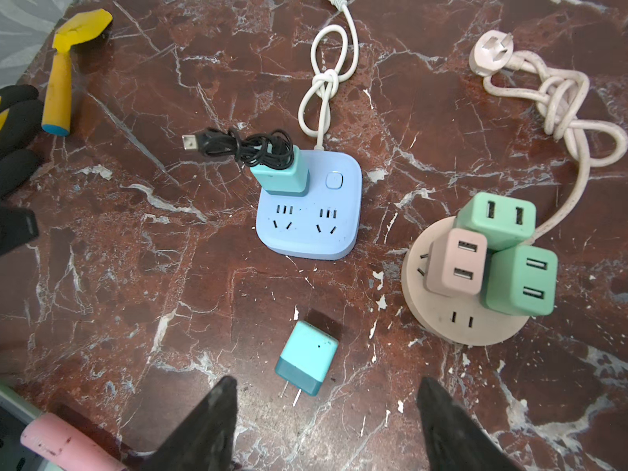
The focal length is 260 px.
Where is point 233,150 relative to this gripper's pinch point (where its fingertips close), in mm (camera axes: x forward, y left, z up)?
(78, 53, 102)

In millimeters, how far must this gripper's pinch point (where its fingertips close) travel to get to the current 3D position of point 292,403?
173

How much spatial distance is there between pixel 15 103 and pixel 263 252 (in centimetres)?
38.3

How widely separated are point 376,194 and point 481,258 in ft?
0.408

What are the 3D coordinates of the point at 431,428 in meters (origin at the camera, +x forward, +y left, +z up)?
(0.080, -0.037, -0.056)

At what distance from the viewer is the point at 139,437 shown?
0.255m

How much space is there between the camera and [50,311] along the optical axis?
306 millimetres

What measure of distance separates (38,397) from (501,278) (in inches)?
17.56

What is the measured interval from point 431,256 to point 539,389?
13.9 cm

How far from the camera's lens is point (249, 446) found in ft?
0.776

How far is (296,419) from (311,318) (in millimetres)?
81

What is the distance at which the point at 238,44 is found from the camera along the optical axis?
1.175 ft

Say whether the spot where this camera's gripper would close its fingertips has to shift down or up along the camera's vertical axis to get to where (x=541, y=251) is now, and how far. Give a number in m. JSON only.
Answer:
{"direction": "up", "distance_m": 0.041}

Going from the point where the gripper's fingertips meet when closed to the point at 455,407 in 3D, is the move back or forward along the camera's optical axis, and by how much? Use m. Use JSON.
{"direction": "back", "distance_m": 0.021}

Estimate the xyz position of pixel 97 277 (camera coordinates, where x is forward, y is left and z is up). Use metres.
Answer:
(0.306, 0.241, -0.044)

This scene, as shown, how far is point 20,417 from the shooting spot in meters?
0.270

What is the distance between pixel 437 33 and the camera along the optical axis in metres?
0.312

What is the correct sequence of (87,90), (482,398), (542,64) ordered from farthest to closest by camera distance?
(87,90) > (542,64) > (482,398)

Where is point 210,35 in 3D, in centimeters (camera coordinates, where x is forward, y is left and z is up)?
(37.1, 14.0, 25.6)

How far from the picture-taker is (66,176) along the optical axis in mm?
351

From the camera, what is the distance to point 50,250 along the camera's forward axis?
0.326 m

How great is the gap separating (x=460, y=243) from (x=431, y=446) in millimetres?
131

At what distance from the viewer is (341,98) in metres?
0.312

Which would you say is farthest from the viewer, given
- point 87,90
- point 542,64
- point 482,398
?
point 87,90

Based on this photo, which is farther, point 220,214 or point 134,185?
point 134,185

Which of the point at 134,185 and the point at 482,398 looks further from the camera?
the point at 134,185

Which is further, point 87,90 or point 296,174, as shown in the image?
point 87,90
